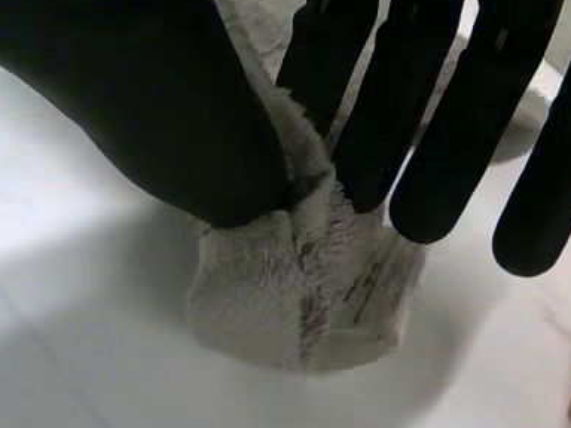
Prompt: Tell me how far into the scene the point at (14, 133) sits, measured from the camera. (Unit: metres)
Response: 0.149

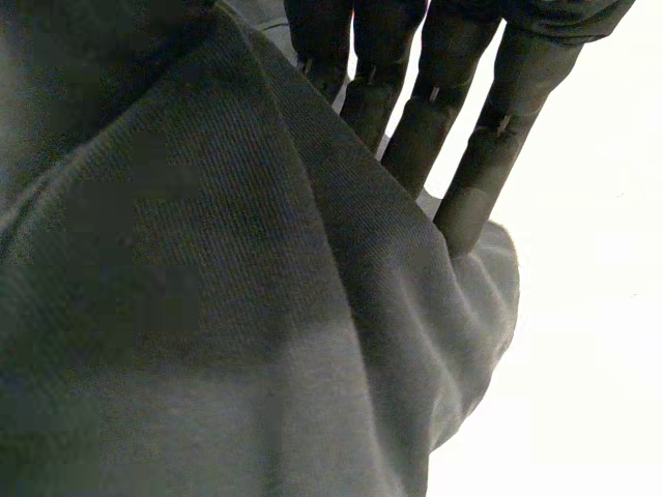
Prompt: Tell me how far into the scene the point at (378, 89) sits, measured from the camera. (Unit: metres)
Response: 0.128

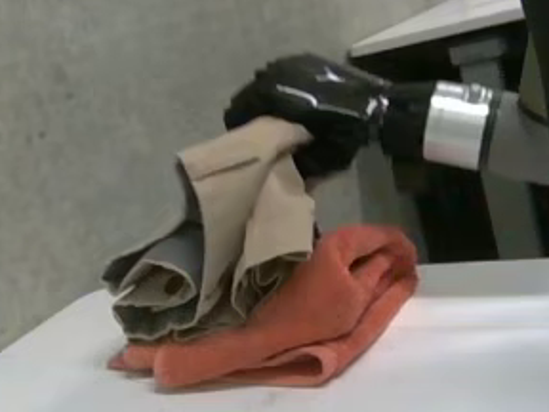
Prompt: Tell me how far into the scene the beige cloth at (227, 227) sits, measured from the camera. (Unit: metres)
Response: 0.556

